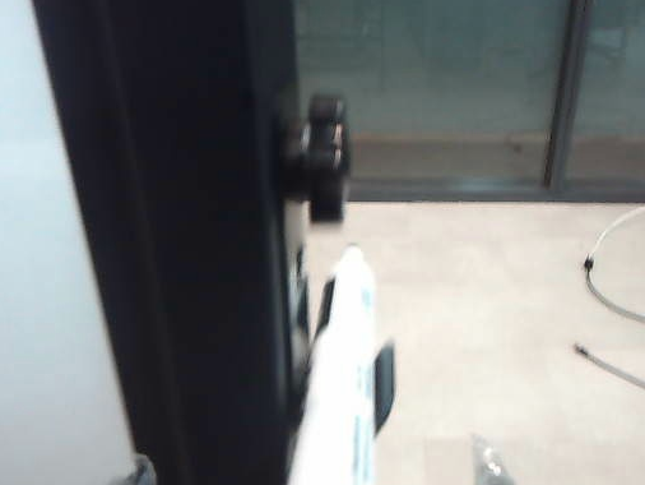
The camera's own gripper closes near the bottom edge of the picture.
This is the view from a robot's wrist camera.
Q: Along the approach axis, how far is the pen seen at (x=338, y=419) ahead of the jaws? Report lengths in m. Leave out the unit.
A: 0.013
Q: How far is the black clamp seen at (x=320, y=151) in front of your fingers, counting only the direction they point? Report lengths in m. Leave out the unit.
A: 0.025
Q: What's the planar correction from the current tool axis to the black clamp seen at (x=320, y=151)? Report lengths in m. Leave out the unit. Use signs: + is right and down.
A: (0.001, -0.047)
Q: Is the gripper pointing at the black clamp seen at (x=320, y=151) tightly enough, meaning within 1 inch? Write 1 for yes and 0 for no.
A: 0
